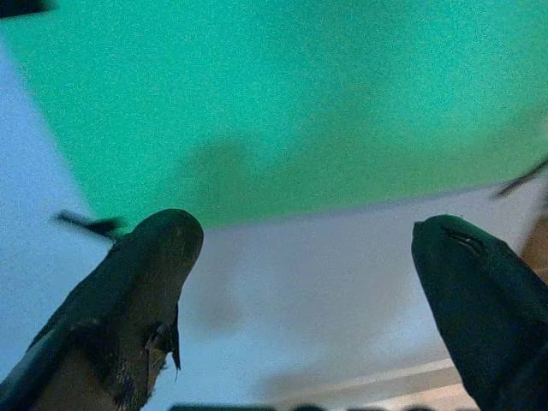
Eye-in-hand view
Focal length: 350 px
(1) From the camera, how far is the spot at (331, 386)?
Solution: ~80.0 cm
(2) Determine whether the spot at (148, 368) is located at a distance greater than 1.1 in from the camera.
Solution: yes
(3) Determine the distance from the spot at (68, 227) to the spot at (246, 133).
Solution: ~24.9 cm
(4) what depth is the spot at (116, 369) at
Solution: ~6.5 cm
